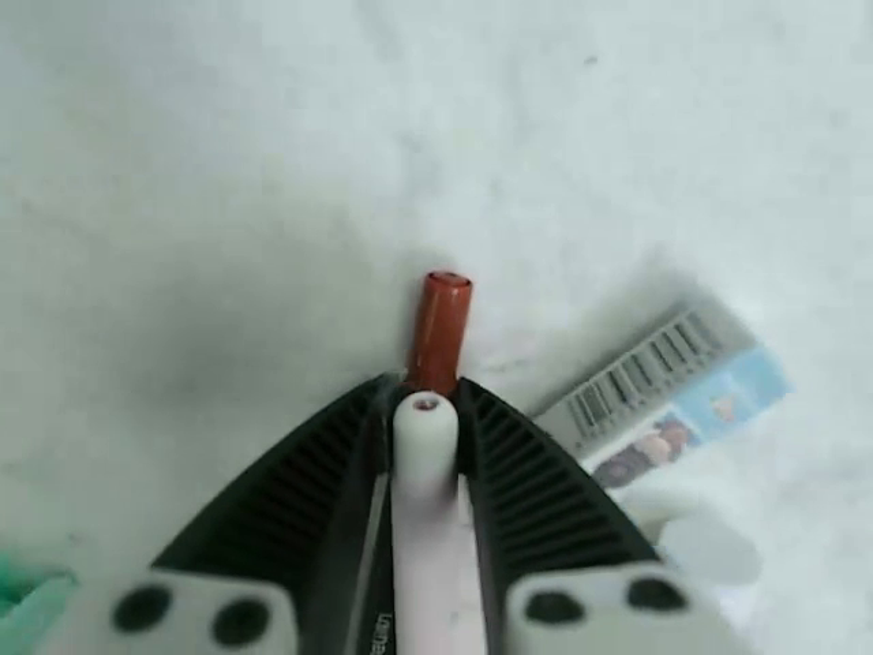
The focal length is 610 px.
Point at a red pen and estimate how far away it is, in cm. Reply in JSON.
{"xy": [439, 321], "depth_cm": 12.5}
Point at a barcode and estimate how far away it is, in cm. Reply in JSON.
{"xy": [637, 375], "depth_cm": 12.8}
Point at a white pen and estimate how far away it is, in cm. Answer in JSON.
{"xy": [424, 452], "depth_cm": 12.0}
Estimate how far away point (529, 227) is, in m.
0.125
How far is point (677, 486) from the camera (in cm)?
14.1
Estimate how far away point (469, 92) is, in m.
0.118
